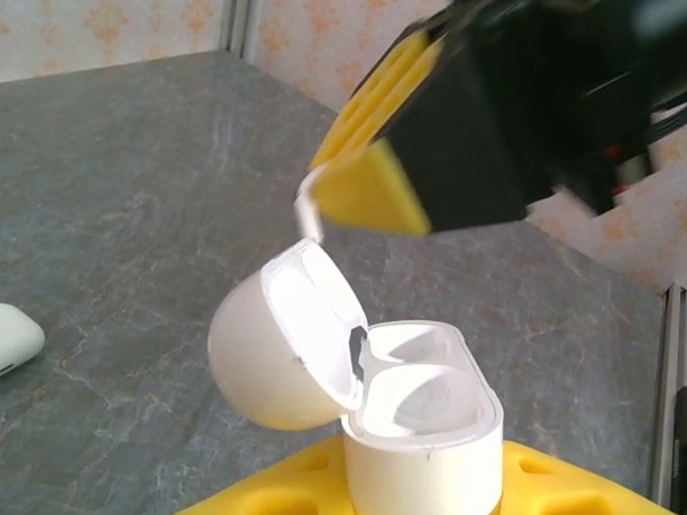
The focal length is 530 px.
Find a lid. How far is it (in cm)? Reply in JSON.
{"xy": [287, 335], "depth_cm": 5.8}
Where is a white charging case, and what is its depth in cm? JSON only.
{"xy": [18, 334], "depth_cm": 31.0}
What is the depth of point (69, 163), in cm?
46.4
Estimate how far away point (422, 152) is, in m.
0.153
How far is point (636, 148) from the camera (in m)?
0.152
